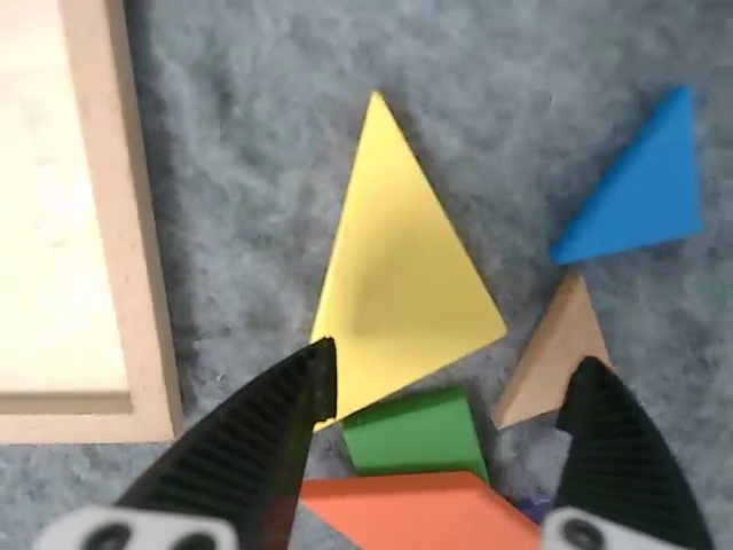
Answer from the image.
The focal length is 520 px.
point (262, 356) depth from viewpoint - 14 centimetres
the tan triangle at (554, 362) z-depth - 14 centimetres
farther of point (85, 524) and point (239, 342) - point (239, 342)
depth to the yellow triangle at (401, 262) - 13 centimetres
